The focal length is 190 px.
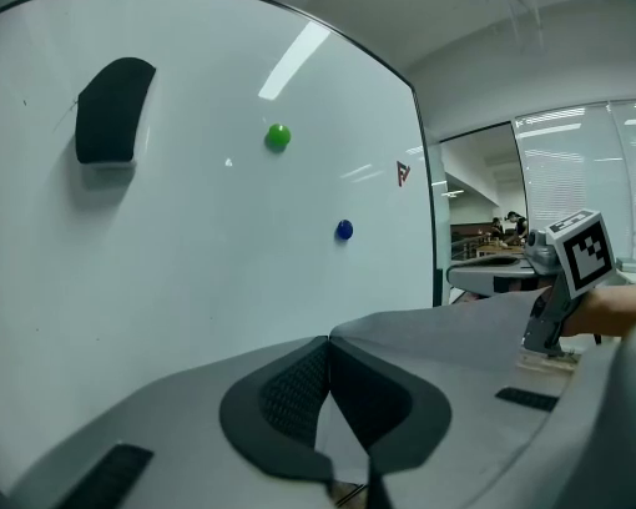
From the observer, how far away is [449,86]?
4.870ft

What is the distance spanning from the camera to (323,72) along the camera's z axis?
0.799 ft

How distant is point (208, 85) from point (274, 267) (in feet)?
0.778

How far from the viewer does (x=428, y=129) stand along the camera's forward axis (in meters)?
1.776

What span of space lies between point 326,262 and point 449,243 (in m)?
2.369

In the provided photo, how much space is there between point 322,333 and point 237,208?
205mm

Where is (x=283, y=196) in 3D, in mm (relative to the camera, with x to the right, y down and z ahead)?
(-43, -72, 225)

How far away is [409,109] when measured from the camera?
39.8 cm

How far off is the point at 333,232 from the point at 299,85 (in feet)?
0.763

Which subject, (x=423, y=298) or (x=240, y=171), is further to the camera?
(x=423, y=298)

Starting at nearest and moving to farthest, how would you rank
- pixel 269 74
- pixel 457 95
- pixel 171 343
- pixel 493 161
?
pixel 171 343
pixel 269 74
pixel 457 95
pixel 493 161

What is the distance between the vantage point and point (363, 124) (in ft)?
0.982

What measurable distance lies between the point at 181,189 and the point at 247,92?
0.147 m

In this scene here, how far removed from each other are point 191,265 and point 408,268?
0.396 m

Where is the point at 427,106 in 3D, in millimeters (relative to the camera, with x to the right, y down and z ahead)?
(1395, -1914, 1808)

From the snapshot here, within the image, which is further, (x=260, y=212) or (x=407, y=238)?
(x=407, y=238)

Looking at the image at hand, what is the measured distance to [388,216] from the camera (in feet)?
1.130

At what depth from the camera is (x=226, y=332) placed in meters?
0.195

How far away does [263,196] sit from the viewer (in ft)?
0.694

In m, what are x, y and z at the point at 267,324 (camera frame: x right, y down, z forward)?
(-0.062, 0.087, 0.222)

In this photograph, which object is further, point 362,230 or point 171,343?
point 362,230

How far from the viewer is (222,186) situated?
0.185 m

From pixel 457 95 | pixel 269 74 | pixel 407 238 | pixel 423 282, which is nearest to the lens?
pixel 269 74
